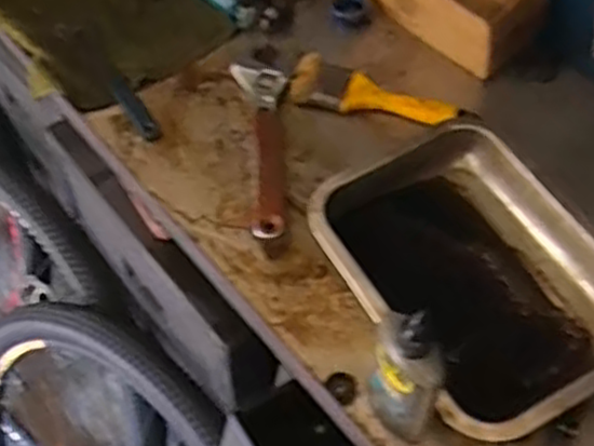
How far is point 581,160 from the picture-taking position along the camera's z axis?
790mm

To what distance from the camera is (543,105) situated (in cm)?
79.3

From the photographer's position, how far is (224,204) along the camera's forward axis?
0.699 meters

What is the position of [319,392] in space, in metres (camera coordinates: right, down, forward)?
(0.017, 0.130, 0.606)

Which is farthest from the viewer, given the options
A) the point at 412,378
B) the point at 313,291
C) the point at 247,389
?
the point at 247,389

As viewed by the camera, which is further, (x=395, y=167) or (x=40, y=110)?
(x=40, y=110)

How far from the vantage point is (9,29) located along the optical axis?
0.782 metres

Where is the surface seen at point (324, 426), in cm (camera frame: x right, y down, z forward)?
(2.8, 21.0, 81.7)

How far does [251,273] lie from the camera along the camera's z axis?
2.162ft

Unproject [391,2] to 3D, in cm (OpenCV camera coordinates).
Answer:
(9.9, -23.1, 83.2)

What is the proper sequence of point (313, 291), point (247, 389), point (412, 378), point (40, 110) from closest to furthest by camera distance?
point (412, 378), point (313, 291), point (247, 389), point (40, 110)

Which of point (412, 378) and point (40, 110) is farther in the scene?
point (40, 110)

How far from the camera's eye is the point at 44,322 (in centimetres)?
100.5

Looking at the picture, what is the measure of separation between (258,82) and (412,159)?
0.180 m

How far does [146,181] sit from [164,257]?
111mm

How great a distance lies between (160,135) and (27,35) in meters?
0.186

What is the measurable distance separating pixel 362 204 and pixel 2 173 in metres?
0.779

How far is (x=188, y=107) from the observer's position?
774mm

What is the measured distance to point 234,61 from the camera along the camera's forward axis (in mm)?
809

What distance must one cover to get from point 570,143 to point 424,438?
1.193 feet

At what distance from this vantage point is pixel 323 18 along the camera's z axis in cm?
84.3

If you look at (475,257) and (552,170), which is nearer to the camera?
(475,257)

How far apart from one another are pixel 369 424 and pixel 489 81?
38.1 centimetres
